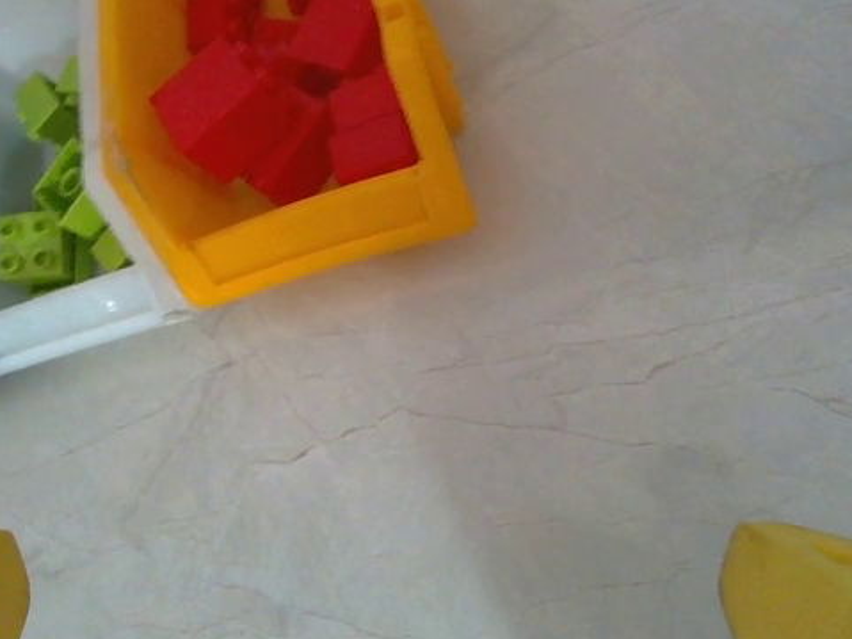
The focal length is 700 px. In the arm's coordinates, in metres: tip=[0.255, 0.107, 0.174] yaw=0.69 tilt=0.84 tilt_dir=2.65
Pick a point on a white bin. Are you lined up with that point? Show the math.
White bin: at (31, 324)
Where the gripper would land if it went straight down: (557, 531)
Gap right in the image ≈ -0.209 m
Gap up in the image ≈ 0.086 m
Image right, in the arm's axes = (cos(yaw), sin(yaw)) = (cos(0.69), sin(0.69)) = (0.771, 0.637)
Image up, in the arm's axes = (-sin(yaw), cos(yaw)) = (-0.637, 0.771)
Move = gap right × image right + gap up × image up = -0.209 × (0.771, 0.637) + 0.086 × (-0.637, 0.771) = (-0.216, -0.067) m
New position = tip + move = (0.255, 0.107) + (-0.216, -0.067) = (0.039, 0.040) m
Length of the move = √((-0.216)² + (-0.067)²) = 0.226 m
Lined up (within 0.02 m)? 0.226 ≥ 0.02, so no
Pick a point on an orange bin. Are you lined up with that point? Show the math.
Orange bin: at (333, 235)
Where the gripper would land if it went straight down: (557, 531)
Gap right in the image ≈ -0.065 m
Gap up in the image ≈ 0.104 m
Image right, in the arm's axes = (cos(yaw), sin(yaw)) = (cos(0.69), sin(0.69)) = (0.771, 0.637)
Image up, in the arm's axes = (-sin(yaw), cos(yaw)) = (-0.637, 0.771)
Move = gap right × image right + gap up × image up = -0.065 × (0.771, 0.637) + 0.104 × (-0.637, 0.771) = (-0.116, 0.039) m
New position = tip + move = (0.255, 0.107) + (-0.116, 0.039) = (0.139, 0.146) m
Length of the move = √((-0.116)² + 0.039²) = 0.122 m
Lined up (within 0.02 m)? 0.122 ≥ 0.02, so no
